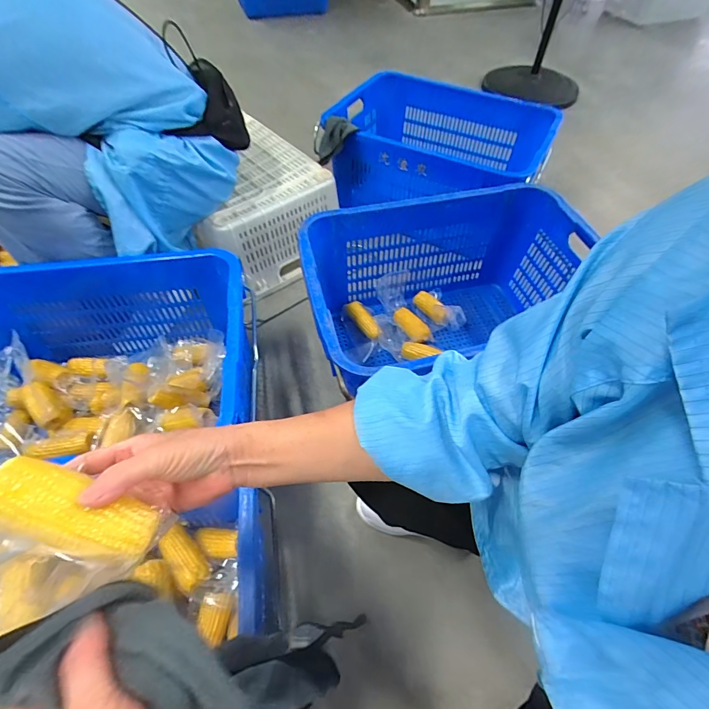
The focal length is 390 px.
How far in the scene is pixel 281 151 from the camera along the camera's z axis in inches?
43.90

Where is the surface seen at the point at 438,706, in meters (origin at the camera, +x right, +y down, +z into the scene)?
(0.132, 0.552, 0.605)

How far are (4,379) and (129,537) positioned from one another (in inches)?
32.15

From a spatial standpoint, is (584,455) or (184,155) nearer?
(584,455)

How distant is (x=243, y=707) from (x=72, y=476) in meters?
0.193

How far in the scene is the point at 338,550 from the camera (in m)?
0.712

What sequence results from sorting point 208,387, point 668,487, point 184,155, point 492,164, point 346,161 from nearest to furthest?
point 668,487
point 184,155
point 208,387
point 346,161
point 492,164

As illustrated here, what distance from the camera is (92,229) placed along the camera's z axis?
29.23 inches

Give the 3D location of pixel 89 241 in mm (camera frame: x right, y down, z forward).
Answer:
(-513, -218, 748)

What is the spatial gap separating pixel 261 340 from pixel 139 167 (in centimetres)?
44.3

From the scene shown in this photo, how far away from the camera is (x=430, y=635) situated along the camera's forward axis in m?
0.652

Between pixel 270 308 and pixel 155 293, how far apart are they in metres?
0.308

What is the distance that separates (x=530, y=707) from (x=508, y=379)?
0.338 metres

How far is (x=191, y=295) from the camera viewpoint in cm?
83.5

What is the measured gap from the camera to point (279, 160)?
1090 mm

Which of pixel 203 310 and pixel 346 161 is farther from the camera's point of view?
pixel 346 161

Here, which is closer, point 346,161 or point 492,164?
point 346,161

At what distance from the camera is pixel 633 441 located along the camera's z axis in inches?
7.80

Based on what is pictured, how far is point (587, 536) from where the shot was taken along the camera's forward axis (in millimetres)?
212

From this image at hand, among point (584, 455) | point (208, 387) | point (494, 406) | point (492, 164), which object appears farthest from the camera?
point (492, 164)

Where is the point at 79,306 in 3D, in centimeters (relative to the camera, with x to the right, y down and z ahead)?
(-58.0, -10.2, 81.4)

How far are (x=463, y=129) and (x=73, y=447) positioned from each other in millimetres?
1449

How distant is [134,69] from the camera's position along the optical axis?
684 millimetres
